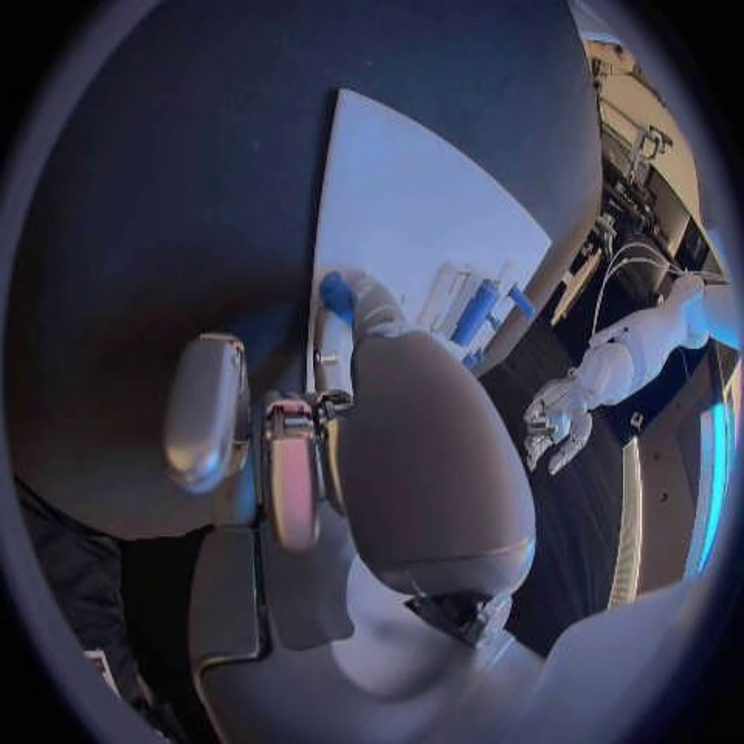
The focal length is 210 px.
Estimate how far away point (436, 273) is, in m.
0.16
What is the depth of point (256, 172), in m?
0.06
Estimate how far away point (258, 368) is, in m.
0.13
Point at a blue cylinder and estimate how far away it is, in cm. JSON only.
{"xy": [481, 303], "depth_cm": 17.8}
